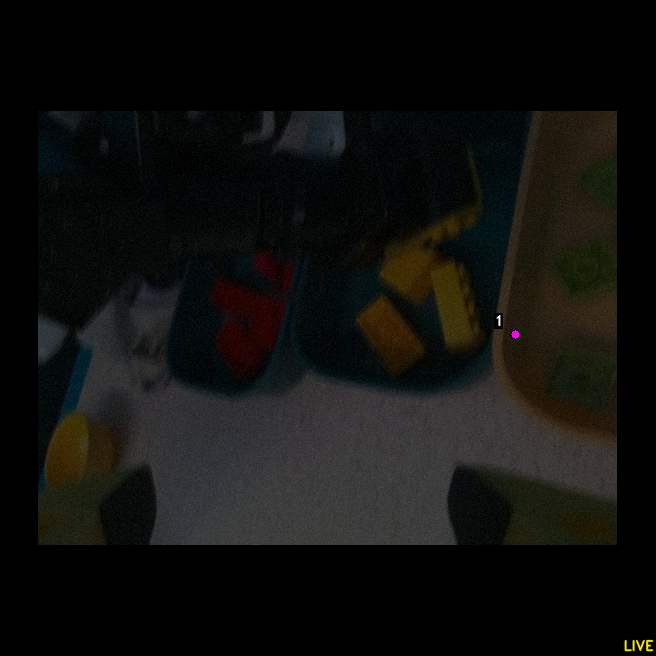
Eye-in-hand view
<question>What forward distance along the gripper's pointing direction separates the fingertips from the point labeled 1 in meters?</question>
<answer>0.157</answer>
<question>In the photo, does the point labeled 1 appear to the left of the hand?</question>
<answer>No</answer>
